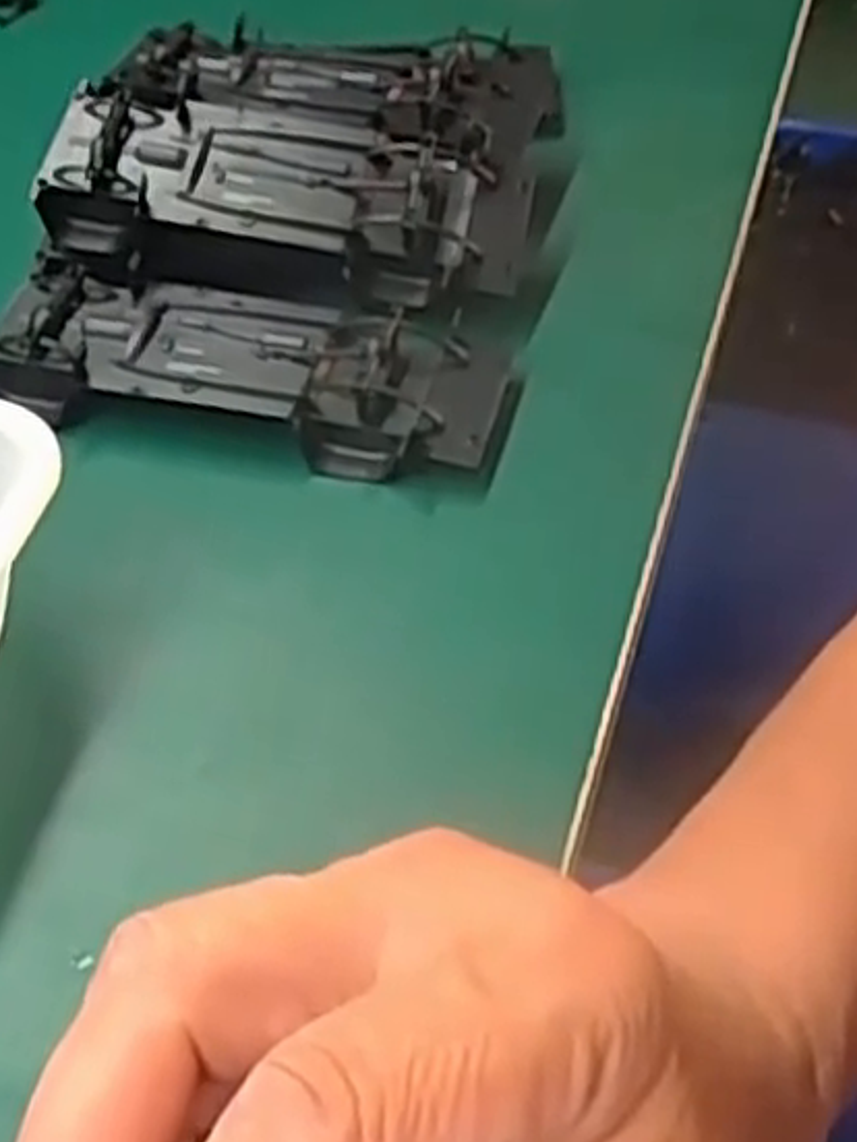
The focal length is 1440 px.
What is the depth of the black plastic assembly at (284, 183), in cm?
58.8
